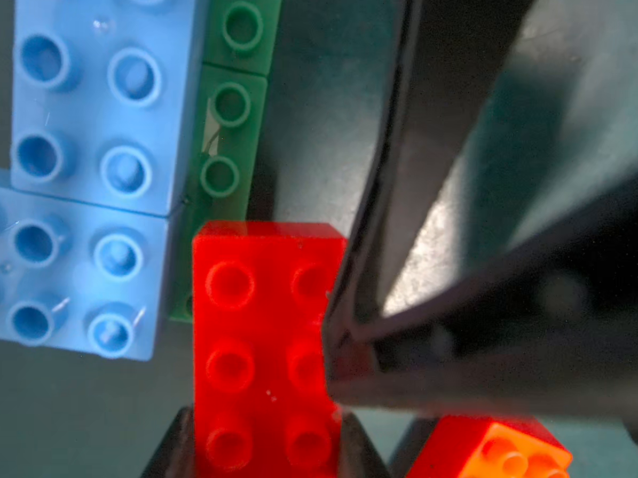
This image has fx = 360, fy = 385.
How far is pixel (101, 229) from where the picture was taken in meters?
0.066
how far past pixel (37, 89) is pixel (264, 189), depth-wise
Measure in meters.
0.051
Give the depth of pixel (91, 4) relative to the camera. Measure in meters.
0.057
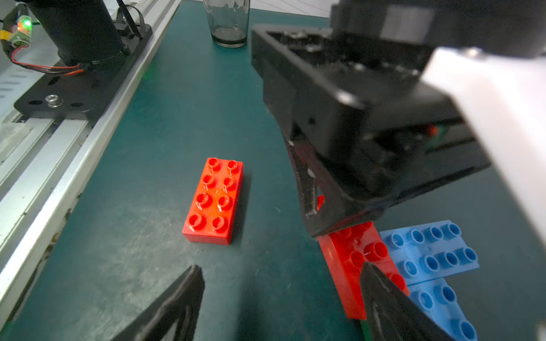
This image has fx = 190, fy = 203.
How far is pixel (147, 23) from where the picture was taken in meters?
0.336
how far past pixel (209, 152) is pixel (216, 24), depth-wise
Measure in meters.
0.093
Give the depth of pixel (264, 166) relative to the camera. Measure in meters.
0.204
